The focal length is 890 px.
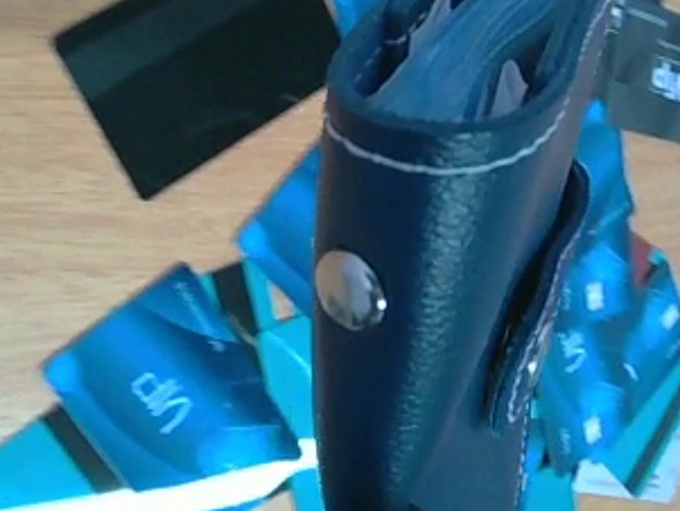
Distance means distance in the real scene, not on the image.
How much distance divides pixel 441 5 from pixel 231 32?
7.75 inches

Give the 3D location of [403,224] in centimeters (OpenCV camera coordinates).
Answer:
(0.5, -0.2, 6.6)

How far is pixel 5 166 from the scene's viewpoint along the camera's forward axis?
0.239m

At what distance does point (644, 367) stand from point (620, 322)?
0.112ft

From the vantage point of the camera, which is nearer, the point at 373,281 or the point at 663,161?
the point at 373,281

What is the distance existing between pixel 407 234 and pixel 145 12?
0.680ft

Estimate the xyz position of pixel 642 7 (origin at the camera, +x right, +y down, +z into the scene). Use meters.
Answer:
(0.127, -0.104, 0.368)

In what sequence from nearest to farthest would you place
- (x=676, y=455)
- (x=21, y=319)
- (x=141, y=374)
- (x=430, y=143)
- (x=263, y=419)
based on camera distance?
(x=430, y=143), (x=21, y=319), (x=141, y=374), (x=263, y=419), (x=676, y=455)

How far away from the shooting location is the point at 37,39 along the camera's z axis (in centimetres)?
23.8

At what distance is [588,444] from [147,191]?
23.1 cm

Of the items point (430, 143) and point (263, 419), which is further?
point (263, 419)

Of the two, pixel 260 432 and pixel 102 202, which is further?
pixel 260 432

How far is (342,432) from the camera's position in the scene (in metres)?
0.078

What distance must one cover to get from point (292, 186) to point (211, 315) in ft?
0.162

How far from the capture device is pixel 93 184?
0.253 m

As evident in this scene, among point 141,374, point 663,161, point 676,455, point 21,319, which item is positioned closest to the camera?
point 21,319

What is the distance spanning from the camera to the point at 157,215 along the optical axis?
266mm

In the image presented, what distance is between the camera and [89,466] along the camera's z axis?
0.873 feet

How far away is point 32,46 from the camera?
23.8 cm

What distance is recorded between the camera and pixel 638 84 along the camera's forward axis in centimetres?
37.5

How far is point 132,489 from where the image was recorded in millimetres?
275

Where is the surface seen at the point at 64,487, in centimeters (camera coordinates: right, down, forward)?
(-8.2, 6.9, 26.3)
